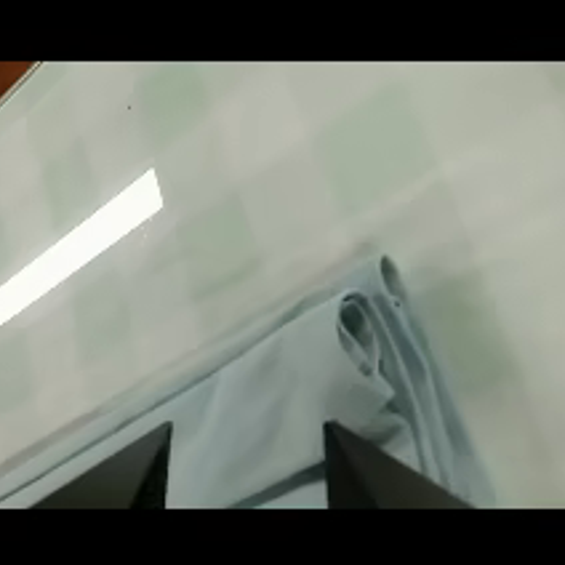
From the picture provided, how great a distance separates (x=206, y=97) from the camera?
0.937ft

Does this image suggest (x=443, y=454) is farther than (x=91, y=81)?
No

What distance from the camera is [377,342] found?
21.4 centimetres

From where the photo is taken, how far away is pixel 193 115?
289 mm

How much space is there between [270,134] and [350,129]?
0.038 metres

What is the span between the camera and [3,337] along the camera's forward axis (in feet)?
1.137

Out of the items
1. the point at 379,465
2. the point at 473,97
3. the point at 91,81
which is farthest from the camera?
the point at 91,81

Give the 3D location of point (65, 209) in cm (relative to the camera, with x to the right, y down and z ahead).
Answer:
(-11.9, -4.0, 33.1)

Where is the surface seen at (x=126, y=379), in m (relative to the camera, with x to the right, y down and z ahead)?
(-0.076, 0.047, 0.290)

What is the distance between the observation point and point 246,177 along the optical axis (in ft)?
0.876

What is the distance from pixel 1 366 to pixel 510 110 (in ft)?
0.960

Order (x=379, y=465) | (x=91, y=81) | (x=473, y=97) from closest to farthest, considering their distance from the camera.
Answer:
(x=379, y=465)
(x=473, y=97)
(x=91, y=81)

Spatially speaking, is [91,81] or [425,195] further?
[91,81]

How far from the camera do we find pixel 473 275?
209mm

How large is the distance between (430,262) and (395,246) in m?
0.015

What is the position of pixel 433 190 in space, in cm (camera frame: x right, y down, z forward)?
(5.3, -3.2, 22.1)

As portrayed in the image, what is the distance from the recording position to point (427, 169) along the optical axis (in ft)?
0.731

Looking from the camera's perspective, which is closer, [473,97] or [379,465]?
[379,465]

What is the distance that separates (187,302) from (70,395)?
3.56 inches

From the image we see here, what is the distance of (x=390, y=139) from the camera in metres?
0.232

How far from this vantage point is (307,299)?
241 mm

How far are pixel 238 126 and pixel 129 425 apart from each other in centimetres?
14.6

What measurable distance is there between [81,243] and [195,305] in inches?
3.48
